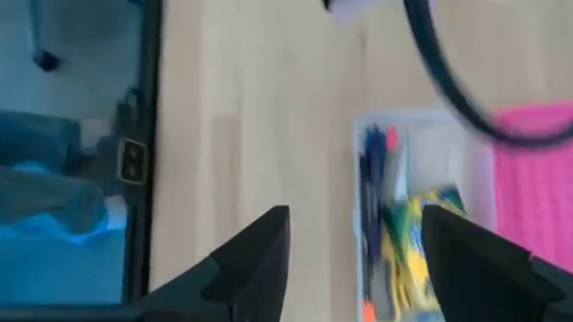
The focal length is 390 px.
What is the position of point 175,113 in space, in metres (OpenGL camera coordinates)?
(-0.124, 0.054, -0.442)

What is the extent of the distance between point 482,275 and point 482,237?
10 mm

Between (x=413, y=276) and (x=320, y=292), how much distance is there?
0.099 m

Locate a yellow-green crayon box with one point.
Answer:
(413, 228)

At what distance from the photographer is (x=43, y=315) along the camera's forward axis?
35 millimetres

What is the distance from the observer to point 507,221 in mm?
371

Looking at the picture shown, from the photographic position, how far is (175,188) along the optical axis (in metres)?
0.428

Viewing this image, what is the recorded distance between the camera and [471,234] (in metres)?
0.081

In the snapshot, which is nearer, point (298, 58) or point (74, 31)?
point (298, 58)

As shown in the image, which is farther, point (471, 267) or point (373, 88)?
point (373, 88)

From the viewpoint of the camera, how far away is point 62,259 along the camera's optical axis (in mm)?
1227

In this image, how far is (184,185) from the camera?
427 millimetres

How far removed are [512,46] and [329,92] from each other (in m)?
0.206

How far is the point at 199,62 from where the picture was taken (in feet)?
1.469

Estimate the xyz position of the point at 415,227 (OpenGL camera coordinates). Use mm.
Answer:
(119, -61, -346)

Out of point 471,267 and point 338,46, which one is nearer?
point 471,267

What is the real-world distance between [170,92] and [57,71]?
3.798 feet

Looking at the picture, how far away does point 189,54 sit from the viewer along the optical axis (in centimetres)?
45.1
